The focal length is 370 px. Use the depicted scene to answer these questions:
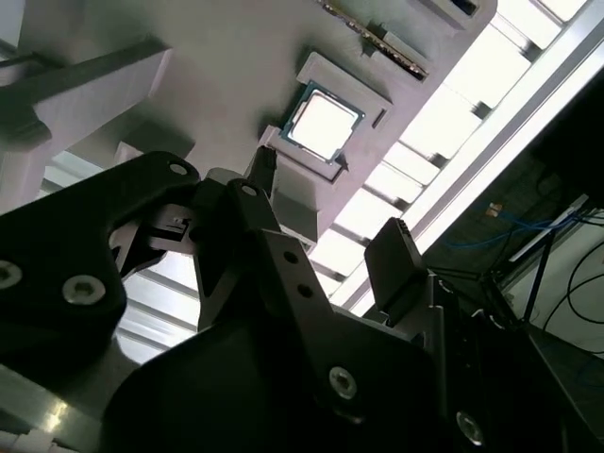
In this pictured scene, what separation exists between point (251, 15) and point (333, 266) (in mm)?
186

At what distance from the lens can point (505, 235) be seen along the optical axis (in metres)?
1.294

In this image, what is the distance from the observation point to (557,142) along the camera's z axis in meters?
1.100

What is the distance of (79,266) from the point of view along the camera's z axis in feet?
0.220

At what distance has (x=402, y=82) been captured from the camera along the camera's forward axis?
0.711ft

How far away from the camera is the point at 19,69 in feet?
0.644

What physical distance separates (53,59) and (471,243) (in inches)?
52.83

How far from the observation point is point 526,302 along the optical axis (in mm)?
1242

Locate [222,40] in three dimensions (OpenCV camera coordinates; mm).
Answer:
(-44, -103, 207)

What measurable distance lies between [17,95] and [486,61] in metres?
0.229

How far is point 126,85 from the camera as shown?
0.577 ft

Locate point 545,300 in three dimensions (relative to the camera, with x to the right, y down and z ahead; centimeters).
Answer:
(83.8, 26.1, 126.6)

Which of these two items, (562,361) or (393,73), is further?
(562,361)

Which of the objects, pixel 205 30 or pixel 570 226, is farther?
pixel 570 226

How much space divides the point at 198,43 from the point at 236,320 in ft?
0.603

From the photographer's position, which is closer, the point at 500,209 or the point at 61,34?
the point at 61,34

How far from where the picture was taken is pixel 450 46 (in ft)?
0.680
